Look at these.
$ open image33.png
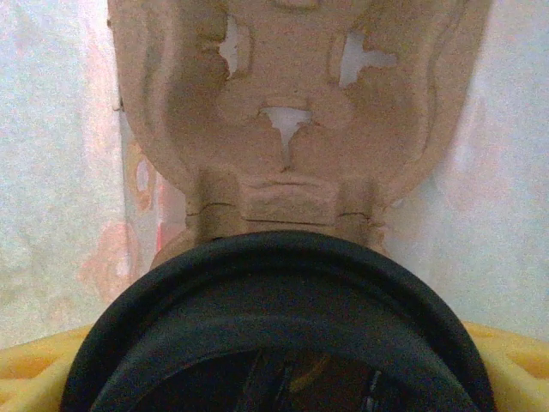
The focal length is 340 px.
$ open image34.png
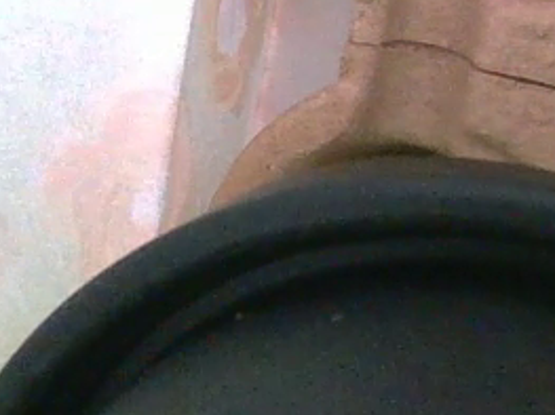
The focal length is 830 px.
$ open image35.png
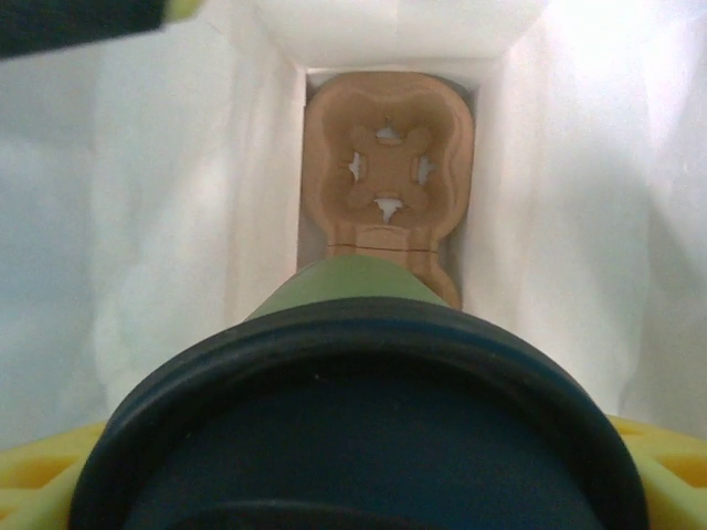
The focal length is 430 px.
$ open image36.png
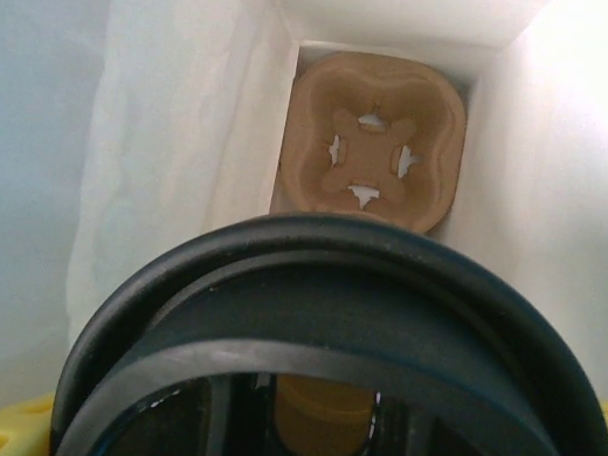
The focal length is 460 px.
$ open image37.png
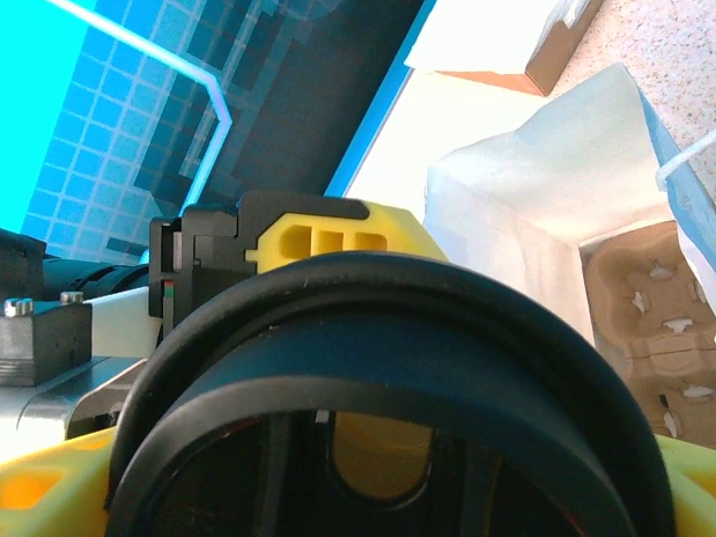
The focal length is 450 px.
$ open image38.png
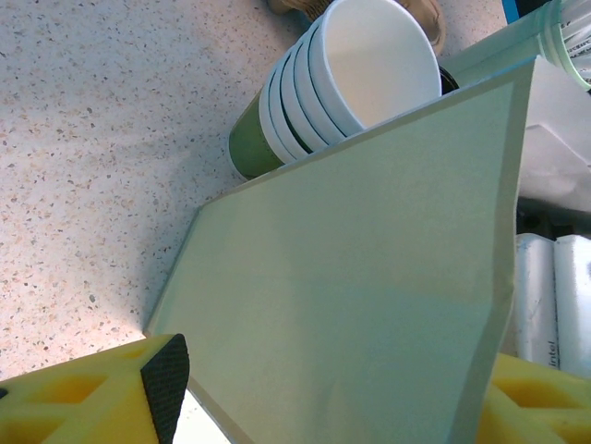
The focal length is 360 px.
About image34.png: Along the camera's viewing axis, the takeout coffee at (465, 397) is 54 millimeters out.
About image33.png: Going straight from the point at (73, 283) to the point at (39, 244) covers 28 millimeters.
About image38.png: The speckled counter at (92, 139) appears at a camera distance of 271 millimeters.
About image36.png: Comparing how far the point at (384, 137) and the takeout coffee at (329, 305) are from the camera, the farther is the point at (384, 137).
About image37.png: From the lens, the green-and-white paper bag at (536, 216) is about 338 millimeters away.
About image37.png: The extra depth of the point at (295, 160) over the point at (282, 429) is 714 millimeters.
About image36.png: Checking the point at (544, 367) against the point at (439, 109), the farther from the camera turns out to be the point at (439, 109).
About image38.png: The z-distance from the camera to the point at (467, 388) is 67 millimeters.
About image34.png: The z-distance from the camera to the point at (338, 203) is 66 millimeters.
